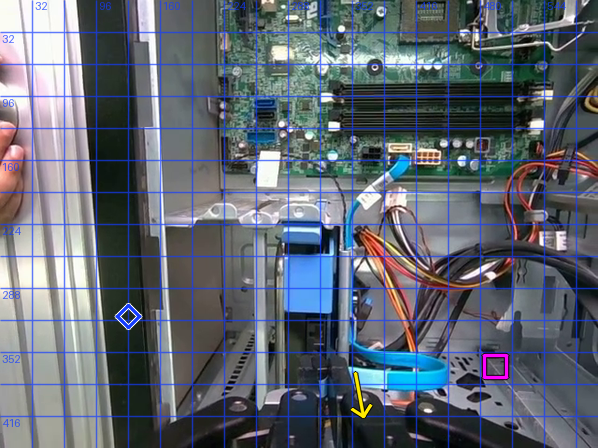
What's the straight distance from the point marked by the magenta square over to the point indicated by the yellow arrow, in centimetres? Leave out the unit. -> 25.1
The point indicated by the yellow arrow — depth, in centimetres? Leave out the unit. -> 9.7
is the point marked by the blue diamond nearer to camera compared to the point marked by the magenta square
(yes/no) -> Yes.
